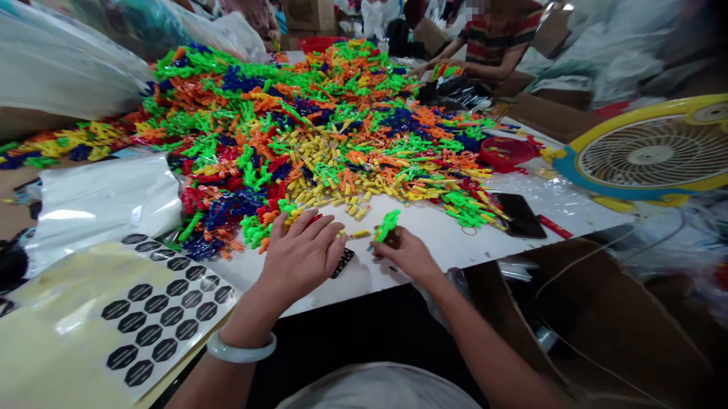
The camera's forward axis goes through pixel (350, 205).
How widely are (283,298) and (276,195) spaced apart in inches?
12.10

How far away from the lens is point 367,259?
357 millimetres

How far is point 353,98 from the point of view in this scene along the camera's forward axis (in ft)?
2.556

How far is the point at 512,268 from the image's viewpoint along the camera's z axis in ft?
2.487

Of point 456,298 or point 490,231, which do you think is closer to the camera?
point 456,298

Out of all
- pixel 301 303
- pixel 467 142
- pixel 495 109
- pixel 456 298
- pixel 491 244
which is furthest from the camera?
pixel 495 109

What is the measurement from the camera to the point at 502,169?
536 millimetres

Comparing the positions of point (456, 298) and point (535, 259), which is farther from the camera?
point (535, 259)

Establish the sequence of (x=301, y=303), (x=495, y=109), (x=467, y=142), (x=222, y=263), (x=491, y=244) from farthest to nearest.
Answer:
(x=495, y=109), (x=467, y=142), (x=491, y=244), (x=222, y=263), (x=301, y=303)

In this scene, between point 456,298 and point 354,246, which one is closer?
point 456,298

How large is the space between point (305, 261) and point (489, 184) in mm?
534

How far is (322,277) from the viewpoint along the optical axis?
20.4 centimetres

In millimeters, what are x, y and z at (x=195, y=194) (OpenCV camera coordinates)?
(-337, -33, 390)

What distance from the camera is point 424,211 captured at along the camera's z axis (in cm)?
44.8

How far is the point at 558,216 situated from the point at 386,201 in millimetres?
404

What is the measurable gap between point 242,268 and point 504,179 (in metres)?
0.690

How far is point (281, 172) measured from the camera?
0.441 metres

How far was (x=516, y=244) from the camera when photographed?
389mm

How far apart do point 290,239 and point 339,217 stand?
0.209 metres

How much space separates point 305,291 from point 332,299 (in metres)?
0.145

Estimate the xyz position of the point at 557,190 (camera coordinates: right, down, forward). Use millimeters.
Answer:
(563, -54, 490)

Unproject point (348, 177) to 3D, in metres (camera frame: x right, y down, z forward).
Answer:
(-0.009, -0.096, 0.452)

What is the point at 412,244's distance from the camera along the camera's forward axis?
0.287 meters
